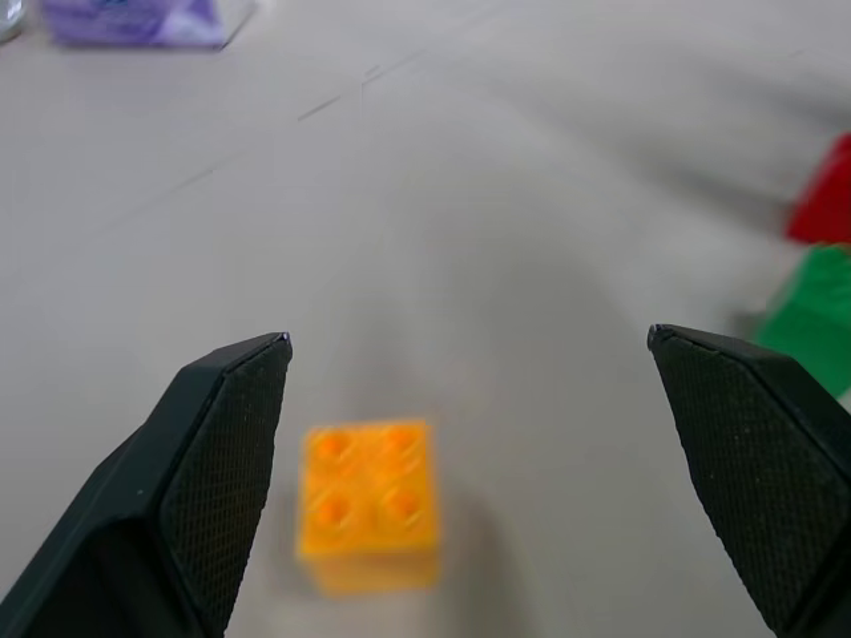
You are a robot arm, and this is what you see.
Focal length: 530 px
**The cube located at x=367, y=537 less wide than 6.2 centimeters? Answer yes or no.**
yes

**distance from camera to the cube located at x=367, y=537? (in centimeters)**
approx. 11.9 centimeters

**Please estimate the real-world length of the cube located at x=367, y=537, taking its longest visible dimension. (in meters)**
approx. 0.045 meters

